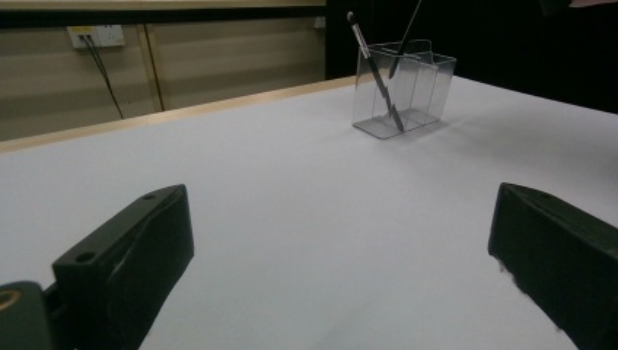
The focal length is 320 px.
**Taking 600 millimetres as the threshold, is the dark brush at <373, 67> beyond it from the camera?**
No.

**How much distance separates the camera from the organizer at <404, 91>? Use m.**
About 0.368 metres from the camera.

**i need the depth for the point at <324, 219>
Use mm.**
260 millimetres or so.

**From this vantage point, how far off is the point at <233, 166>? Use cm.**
I'd estimate 32.4 centimetres.

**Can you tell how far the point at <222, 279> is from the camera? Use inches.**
That's 8.1 inches.

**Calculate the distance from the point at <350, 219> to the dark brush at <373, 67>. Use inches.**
7.7 inches

